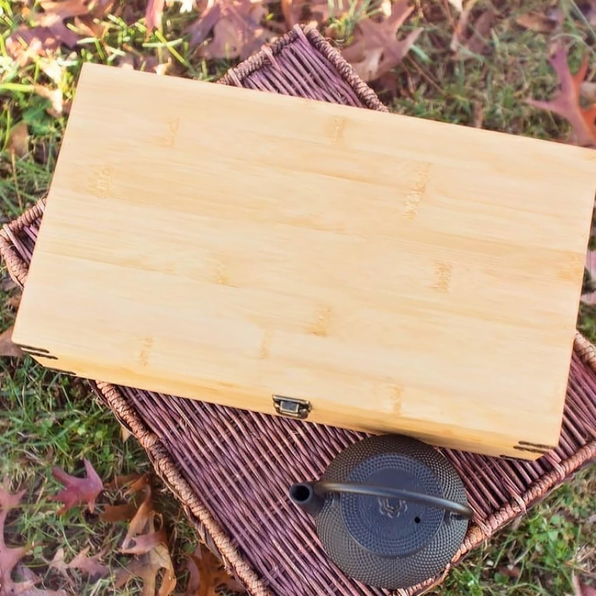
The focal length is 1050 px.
What's the physical length of the metal clasp latch (cm)? No need to be exact.
About 3 centimeters

Can you estimate how wide the red-brown leaf at (77, 488) actually is (cm)? No need to be exact.
About 5 centimeters

How wide does the cast iron teapot measure (cm)? No need to be exact.
About 14 centimeters

What's the z-distance of the cast iron teapot from the camera (cm)? No need to be exact.
About 80 centimeters

Depth check: which is nearer the camera, the metal clasp latch or the red-brown leaf at (77, 488)?
The metal clasp latch

